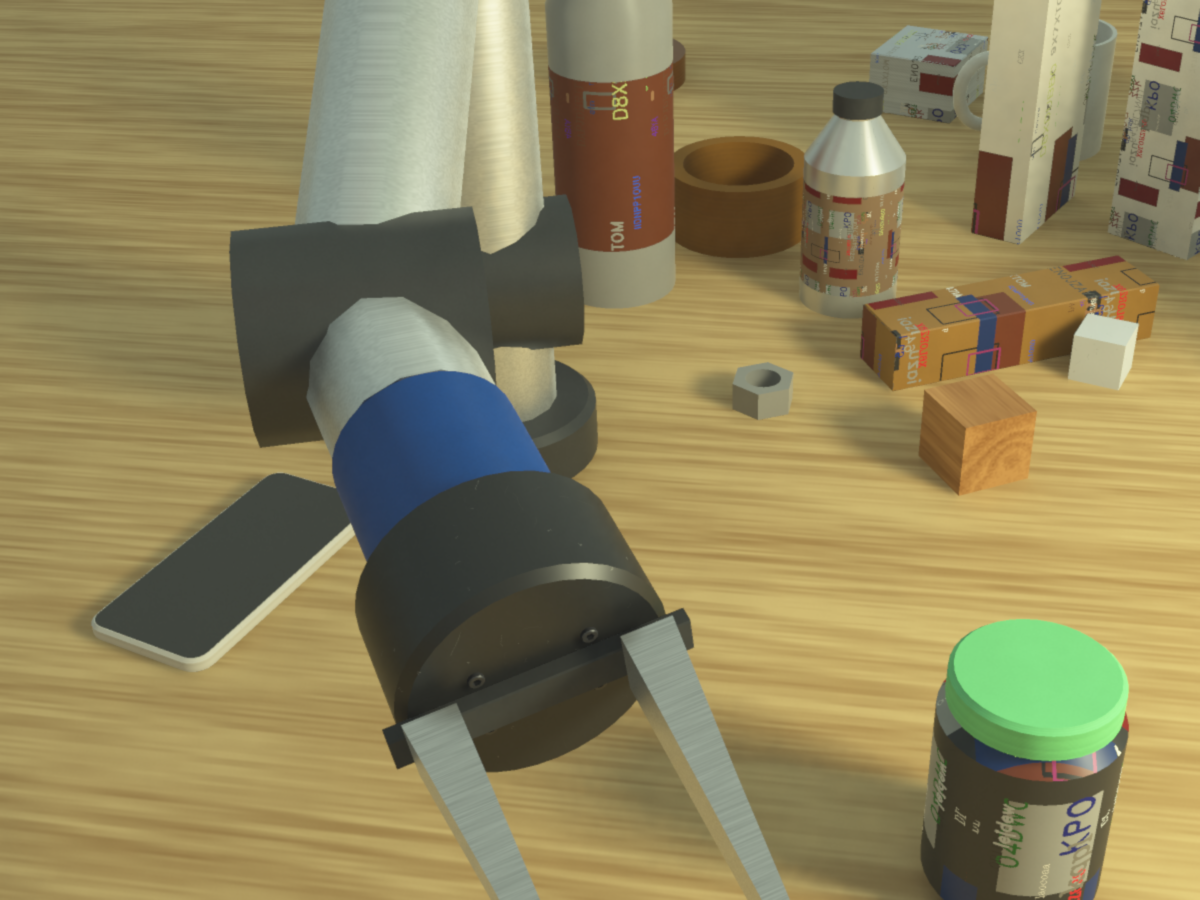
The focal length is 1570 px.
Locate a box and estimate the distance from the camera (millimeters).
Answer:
(925, 71), 1233 millimeters

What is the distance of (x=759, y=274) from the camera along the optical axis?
103.7 centimetres

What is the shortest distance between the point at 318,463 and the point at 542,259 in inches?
7.29

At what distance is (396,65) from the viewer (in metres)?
0.578

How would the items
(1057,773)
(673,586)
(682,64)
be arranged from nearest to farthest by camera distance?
(1057,773) → (673,586) → (682,64)

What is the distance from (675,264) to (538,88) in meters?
0.361

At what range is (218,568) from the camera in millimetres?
774

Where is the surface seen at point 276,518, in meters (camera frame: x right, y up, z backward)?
(-0.167, -0.035, -0.808)

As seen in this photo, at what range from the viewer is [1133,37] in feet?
4.590

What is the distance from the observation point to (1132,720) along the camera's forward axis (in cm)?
67.3

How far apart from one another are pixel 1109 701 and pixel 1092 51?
25.70 inches

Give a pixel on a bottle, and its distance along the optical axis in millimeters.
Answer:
(851,206), 941 millimeters

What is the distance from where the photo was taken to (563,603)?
0.429 metres

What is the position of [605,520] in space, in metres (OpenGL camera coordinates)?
(0.002, -0.020, -0.456)

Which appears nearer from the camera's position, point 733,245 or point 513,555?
point 513,555

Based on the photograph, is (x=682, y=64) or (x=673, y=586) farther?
(x=682, y=64)

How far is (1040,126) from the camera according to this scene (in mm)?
1023

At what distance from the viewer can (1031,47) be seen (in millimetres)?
989

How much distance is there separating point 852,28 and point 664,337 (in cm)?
60.6
